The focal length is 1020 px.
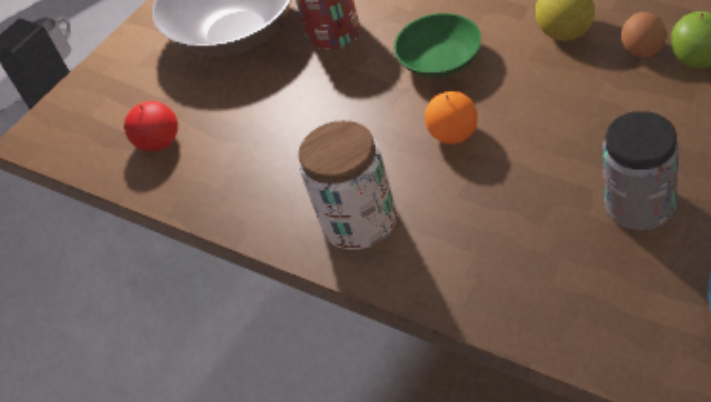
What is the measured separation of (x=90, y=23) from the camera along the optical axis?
2736 mm

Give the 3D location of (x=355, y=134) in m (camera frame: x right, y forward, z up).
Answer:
(0.000, 1.086, 0.071)

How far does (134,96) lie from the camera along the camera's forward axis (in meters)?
1.394

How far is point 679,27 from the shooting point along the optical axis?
3.911 ft

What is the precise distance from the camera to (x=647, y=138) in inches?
39.96

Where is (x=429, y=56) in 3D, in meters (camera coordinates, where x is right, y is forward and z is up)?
(0.097, 1.325, 0.190)

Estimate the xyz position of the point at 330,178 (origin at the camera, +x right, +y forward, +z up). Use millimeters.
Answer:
(-25, 1058, 24)

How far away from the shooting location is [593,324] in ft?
3.359

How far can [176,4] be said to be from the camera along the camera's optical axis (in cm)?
144.3

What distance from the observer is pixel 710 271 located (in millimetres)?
1033

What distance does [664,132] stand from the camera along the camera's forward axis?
101.5 cm

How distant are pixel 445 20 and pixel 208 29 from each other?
341 mm

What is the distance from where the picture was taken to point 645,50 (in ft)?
4.000
